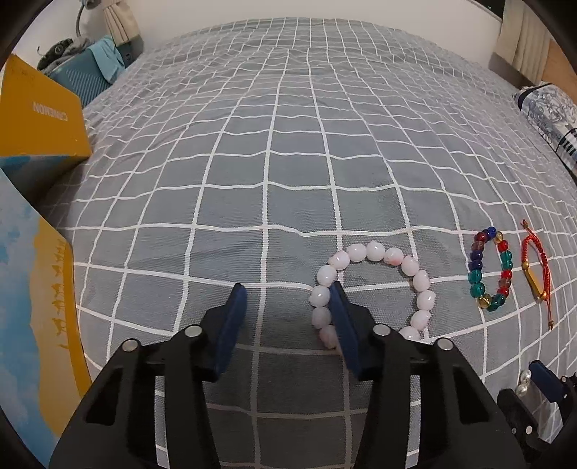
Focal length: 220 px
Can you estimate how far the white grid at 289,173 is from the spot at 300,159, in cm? distance from the spot at 300,159 to the white grid at 289,173 is roughly 2.0cm
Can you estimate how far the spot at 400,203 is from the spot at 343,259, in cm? distance from the spot at 343,259 to the spot at 400,203 is roughly 6.4cm
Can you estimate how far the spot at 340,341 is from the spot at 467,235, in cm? distance from the spot at 467,235 to the spot at 340,341 is roughly 13.1cm
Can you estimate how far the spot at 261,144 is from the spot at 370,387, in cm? distance from the spot at 370,387 to the spot at 261,144 is roughly 19.6cm
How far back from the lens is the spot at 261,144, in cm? The range from the camera to the spot at 261,144 is 18.2cm.
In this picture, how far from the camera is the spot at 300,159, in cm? In camera coordinates, the spot at 300,159 has a depth of 17.0cm.
